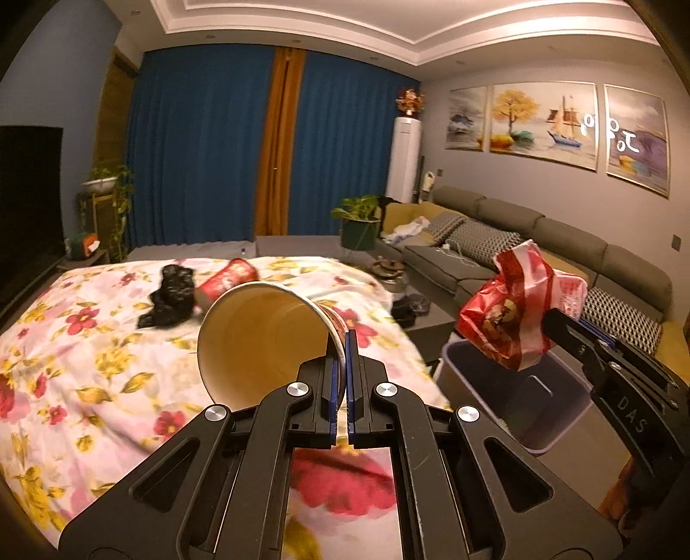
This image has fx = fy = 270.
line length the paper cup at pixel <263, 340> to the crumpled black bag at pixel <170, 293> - 0.242 metres
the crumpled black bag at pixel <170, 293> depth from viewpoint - 0.297 metres
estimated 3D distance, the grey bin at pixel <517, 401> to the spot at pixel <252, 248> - 2.755 metres
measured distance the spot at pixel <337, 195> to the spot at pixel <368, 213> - 1.962 metres
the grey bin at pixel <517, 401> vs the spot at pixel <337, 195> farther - The spot at pixel <337, 195>
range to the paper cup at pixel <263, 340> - 0.142 metres
